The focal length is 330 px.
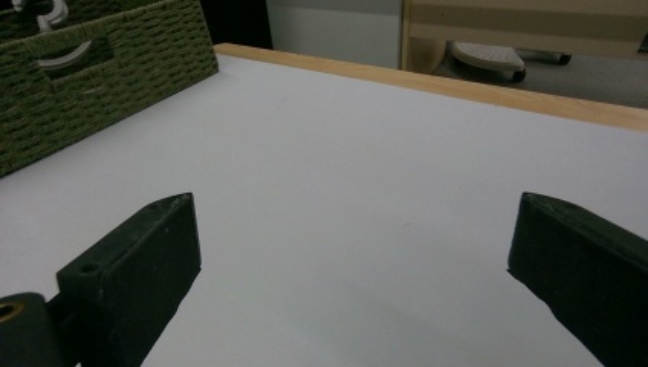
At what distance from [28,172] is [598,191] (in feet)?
1.879

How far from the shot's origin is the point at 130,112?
45.7cm

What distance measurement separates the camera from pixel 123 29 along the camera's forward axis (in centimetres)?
42.2

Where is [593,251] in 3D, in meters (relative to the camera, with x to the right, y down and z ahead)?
(0.056, 0.014, 0.069)

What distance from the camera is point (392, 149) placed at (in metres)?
0.345

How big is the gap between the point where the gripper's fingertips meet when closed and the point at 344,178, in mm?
205

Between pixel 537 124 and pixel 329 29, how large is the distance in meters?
1.388

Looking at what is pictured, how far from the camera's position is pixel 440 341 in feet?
0.636

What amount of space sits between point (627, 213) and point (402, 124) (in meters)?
0.210

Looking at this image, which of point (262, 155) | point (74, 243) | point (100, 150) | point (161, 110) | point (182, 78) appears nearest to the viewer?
point (74, 243)

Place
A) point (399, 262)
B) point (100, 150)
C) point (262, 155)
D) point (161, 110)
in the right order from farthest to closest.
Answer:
point (161, 110), point (100, 150), point (262, 155), point (399, 262)

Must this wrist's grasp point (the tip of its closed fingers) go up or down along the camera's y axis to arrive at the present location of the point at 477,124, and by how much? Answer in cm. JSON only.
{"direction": "up", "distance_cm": 7.1}

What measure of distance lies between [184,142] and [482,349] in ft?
1.171

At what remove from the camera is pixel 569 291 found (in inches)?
2.96

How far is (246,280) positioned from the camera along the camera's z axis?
0.240 meters

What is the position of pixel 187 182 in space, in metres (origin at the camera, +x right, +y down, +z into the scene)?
(-0.137, 0.000, 0.334)

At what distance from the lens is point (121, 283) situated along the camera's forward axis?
0.203ft

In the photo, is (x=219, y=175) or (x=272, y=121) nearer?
(x=219, y=175)

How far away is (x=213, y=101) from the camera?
47.1 cm

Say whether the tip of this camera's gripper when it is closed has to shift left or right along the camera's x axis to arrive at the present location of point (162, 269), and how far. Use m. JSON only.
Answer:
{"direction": "left", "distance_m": 0.045}

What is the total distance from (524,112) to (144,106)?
1.620 ft

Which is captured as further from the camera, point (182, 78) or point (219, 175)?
point (182, 78)

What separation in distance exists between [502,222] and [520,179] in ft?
0.194

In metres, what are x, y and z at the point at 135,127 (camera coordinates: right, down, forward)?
(-0.246, -0.072, 0.432)

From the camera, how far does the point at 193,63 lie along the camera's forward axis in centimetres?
51.1

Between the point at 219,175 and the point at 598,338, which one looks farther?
the point at 219,175

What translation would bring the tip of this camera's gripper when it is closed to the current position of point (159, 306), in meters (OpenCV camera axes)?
(-0.045, 0.021, -0.039)
